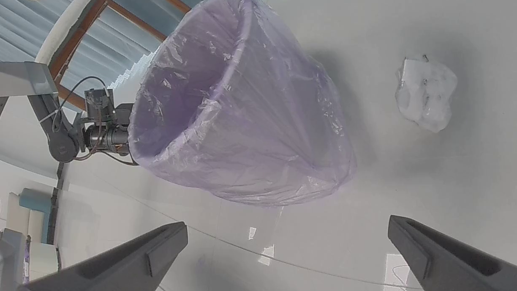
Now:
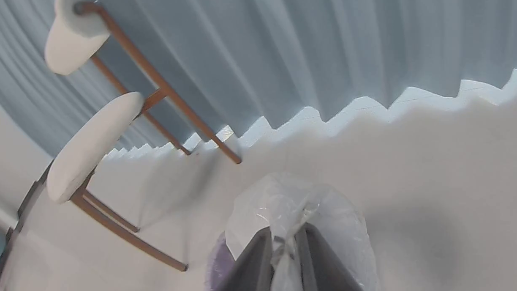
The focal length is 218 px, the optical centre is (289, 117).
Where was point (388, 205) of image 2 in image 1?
[374, 31]
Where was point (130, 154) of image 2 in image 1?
[133, 72]
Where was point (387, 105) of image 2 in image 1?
out of view
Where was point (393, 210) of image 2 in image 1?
[381, 34]
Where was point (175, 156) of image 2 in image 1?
hidden
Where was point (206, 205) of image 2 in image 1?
hidden
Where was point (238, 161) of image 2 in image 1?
hidden
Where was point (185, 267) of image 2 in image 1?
hidden
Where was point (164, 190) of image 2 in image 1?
hidden
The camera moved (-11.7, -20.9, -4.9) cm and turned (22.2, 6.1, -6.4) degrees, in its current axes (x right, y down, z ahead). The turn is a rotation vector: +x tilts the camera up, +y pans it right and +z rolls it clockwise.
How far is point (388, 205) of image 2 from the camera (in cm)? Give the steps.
Same point in image 1: (374, 31)
Lens distortion: too large to triangulate
Depth ~ 49.8 cm
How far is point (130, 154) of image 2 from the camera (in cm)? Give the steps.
Same point in image 1: (133, 72)
Lens distortion: too large to triangulate
Depth ~ 127.7 cm
